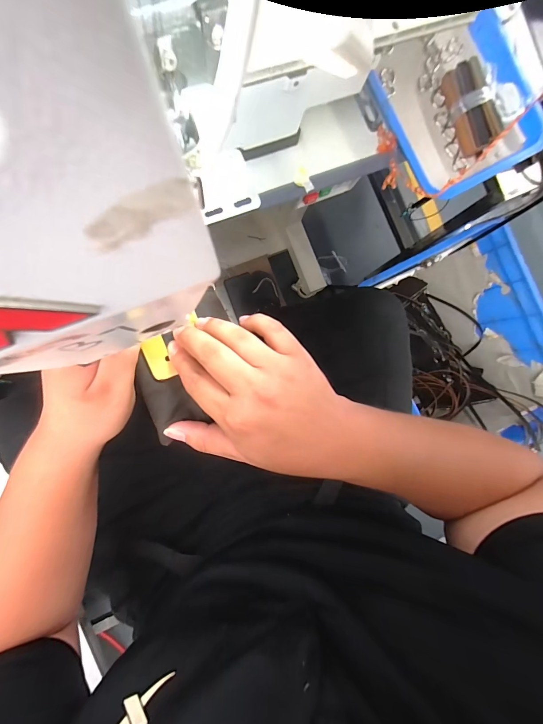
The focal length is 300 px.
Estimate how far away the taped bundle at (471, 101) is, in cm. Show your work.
Edges: (456, 65), (485, 148)
True span ≈ 12.4 cm
Apparent span = √((485 − 456)² + (148 − 65)²) = 88 px
Distance from the camera = focal length × true span / apparent span = 300 × 12.4 / 88 = 42.3 cm
